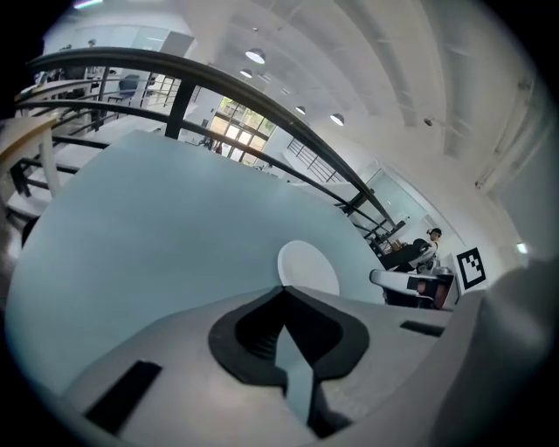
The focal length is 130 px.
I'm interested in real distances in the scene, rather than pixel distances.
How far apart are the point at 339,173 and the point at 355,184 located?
0.766 feet

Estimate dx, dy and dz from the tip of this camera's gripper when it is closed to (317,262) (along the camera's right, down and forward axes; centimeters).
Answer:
(8.0, 4.5, 19.6)

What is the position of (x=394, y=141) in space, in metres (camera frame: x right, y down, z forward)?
(3.657, -2.591, 3.084)

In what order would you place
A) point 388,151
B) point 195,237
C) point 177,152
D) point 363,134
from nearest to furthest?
point 195,237 < point 177,152 < point 388,151 < point 363,134

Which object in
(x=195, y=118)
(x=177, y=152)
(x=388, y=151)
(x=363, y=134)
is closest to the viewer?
(x=177, y=152)

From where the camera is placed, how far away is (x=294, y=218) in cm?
41.2

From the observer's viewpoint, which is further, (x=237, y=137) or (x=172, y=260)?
(x=237, y=137)

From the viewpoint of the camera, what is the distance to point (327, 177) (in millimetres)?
5260

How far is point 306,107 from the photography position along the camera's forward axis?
5131mm

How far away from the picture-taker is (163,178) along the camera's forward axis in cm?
21.1

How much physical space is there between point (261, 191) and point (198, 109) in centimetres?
737.1

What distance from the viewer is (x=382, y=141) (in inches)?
133.38

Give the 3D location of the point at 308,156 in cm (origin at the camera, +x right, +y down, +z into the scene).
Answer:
(134.0, -316.0, 593.8)

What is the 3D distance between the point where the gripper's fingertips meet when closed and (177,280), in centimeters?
13.8

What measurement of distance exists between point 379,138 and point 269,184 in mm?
5267

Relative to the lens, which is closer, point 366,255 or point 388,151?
point 366,255

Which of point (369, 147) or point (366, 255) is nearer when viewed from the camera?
point (366, 255)

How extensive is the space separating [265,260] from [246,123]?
7692mm

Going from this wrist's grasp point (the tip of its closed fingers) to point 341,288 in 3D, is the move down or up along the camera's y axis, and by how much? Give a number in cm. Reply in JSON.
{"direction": "down", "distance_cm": 12.0}

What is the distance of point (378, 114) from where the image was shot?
329.8cm

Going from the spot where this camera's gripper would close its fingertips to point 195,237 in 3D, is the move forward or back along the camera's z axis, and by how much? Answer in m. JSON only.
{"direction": "forward", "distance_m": 0.072}

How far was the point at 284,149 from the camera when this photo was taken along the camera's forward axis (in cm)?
700.7

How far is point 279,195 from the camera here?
0.466m

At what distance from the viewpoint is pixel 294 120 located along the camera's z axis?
50.5 cm

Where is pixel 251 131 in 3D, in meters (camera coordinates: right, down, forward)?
(-1.530, -4.784, 6.089)

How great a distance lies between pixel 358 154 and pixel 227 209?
547.7 centimetres

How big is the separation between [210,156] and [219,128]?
739.4cm
